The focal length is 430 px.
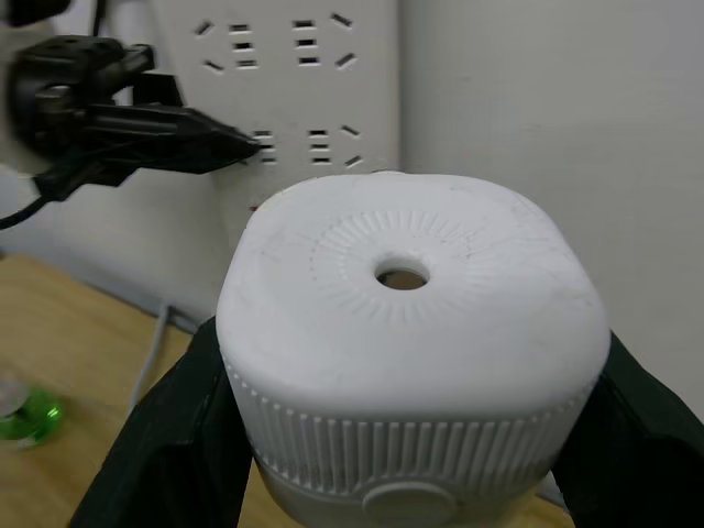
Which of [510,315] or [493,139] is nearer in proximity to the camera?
[510,315]

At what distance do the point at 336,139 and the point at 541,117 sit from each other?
8.6 centimetres

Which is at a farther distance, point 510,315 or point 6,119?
point 6,119

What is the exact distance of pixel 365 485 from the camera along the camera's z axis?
0.060 meters

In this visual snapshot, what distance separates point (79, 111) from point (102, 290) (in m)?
0.437

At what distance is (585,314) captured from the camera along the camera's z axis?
0.061 meters

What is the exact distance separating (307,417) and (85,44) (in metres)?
0.186

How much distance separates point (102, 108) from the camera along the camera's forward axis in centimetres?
17.0

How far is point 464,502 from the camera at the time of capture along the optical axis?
0.064m

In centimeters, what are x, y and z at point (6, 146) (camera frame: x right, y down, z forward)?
(-13.3, -4.6, 16.3)

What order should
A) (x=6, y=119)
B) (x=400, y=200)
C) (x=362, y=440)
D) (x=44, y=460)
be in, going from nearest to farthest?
1. (x=362, y=440)
2. (x=400, y=200)
3. (x=6, y=119)
4. (x=44, y=460)

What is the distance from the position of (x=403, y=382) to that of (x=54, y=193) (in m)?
0.180

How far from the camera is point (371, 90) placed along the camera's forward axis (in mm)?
175

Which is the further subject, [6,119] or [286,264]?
[6,119]

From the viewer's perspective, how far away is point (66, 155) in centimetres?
17.4

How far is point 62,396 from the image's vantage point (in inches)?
14.91

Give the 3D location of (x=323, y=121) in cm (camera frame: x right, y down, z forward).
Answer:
(-1.3, -6.2, 18.6)

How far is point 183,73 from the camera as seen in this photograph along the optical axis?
0.173 metres

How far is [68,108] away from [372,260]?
0.158 m

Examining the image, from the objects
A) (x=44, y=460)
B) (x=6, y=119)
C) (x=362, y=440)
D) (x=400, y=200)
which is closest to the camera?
(x=362, y=440)

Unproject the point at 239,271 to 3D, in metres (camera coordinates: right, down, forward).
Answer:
(-0.018, 0.001, 0.068)

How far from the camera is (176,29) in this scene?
0.532ft

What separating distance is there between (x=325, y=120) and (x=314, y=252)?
0.429 feet
